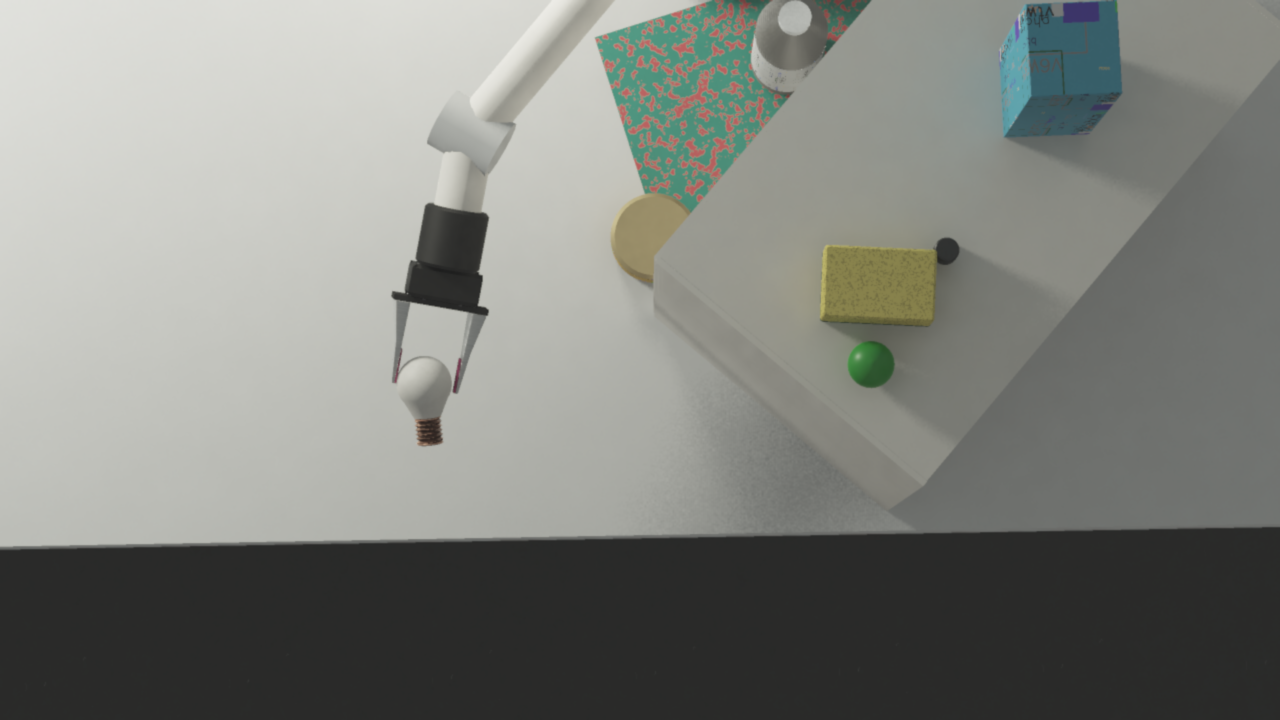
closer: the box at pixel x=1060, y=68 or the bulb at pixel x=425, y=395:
The box
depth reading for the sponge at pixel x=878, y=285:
2.76 meters
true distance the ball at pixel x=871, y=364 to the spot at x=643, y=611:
1.33 meters
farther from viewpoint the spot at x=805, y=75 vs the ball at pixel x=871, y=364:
The spot at x=805, y=75
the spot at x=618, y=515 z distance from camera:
3.22 meters
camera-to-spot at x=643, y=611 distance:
4.04 meters
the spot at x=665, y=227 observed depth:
3.20 meters
